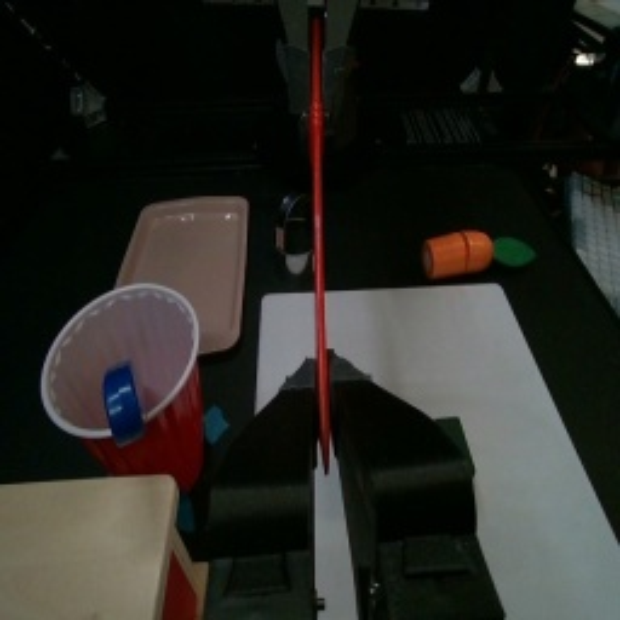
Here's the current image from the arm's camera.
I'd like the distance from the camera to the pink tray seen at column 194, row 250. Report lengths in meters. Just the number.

0.518

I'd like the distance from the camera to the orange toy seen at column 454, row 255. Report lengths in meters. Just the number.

0.440

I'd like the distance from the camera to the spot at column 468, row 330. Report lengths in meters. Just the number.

0.403

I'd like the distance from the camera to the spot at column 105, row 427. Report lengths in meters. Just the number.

0.279

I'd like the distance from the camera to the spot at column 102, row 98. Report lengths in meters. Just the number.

0.831

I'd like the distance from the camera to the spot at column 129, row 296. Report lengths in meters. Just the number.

0.295

